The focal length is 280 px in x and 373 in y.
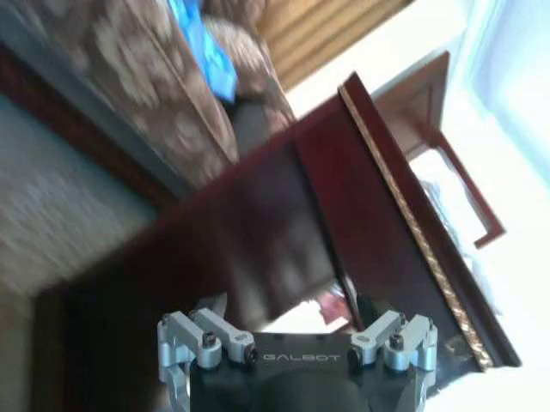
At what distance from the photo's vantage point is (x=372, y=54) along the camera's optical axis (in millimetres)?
2625

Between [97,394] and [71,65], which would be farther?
[71,65]

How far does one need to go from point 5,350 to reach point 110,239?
1.283ft

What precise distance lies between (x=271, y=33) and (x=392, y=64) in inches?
45.40

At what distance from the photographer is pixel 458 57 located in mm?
2510

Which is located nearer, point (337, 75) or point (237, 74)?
point (237, 74)

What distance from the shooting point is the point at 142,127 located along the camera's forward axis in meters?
0.769

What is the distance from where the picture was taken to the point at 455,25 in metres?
2.429

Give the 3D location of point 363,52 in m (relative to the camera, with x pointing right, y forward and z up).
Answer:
(0.813, 2.673, 1.122)

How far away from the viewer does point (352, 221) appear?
0.520 m

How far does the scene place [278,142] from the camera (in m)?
0.600

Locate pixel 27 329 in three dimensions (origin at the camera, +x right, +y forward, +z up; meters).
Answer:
(-0.545, 0.601, -0.197)

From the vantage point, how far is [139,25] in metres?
0.633

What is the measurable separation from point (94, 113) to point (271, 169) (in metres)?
0.553

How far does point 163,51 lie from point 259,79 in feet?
1.883

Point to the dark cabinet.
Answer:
[257, 232]

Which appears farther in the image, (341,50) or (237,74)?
(341,50)

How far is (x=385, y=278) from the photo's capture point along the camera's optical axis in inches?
18.70
